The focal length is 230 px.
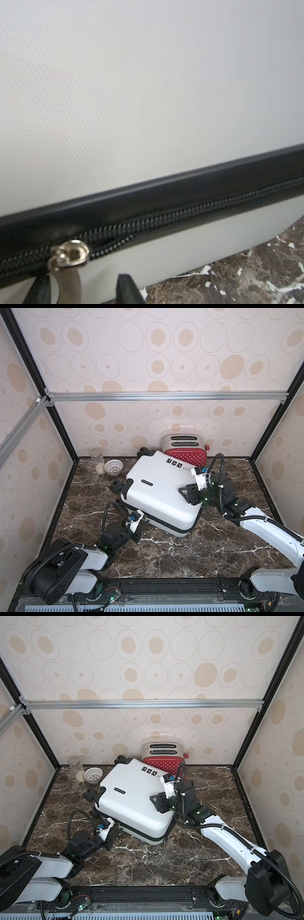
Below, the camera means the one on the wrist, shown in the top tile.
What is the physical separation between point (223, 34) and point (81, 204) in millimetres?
65

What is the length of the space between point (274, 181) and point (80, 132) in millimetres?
95

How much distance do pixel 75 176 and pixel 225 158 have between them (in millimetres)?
58

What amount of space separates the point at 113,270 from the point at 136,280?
0.033 m

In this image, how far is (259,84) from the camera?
8.9cm

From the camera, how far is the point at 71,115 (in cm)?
6.2

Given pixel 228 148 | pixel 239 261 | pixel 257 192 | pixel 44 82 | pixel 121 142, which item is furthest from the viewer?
pixel 239 261

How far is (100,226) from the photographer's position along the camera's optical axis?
0.291 ft

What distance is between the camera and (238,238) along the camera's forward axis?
19.1 centimetres

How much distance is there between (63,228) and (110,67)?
55 millimetres

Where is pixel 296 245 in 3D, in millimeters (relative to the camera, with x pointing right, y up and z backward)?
(116, -75, -240)

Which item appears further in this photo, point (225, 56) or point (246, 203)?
point (246, 203)

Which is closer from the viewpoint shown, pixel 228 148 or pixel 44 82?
pixel 44 82

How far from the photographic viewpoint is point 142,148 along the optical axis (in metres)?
0.080

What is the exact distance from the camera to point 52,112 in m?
0.058

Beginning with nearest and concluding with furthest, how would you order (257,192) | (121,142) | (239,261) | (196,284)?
(121,142)
(257,192)
(196,284)
(239,261)

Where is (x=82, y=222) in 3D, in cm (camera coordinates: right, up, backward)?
(-2.6, -2.5, -8.3)

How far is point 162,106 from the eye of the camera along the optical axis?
0.246 feet

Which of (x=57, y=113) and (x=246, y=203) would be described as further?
(x=246, y=203)

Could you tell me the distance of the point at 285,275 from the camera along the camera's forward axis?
21.8 centimetres

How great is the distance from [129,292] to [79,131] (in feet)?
0.178

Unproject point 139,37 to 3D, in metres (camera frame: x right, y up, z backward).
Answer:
(-0.004, 0.028, -0.062)

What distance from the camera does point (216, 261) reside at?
0.214m
